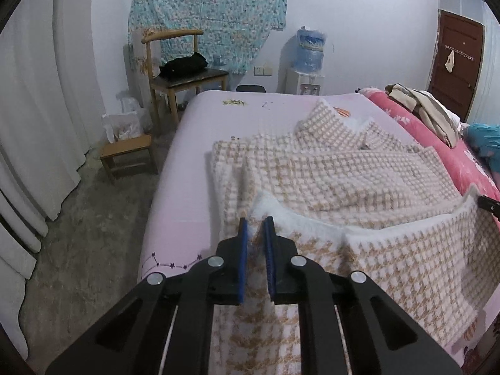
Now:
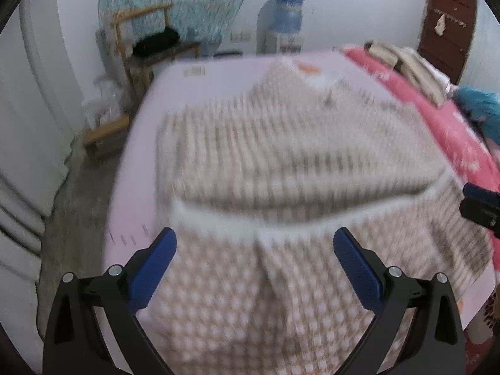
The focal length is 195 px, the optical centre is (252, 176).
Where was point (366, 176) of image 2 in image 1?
[405, 212]
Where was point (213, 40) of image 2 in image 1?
[237, 71]
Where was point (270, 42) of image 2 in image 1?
[291, 79]
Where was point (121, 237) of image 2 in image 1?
[169, 261]
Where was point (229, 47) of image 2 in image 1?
[252, 80]
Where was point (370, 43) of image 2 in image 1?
[391, 87]
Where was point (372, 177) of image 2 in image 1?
[409, 213]
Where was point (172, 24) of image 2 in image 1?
[200, 50]
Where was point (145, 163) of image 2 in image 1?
[195, 187]
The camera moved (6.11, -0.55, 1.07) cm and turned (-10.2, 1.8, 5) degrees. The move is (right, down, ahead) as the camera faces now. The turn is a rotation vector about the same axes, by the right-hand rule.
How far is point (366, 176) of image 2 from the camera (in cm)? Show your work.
In image 1: (405, 212)
Lens distortion: too large to triangulate
Estimated depth ≈ 17.5 cm
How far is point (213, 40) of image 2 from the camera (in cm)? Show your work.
In image 1: (237, 71)
Lens distortion: too large to triangulate
Estimated depth ≈ 129.7 cm
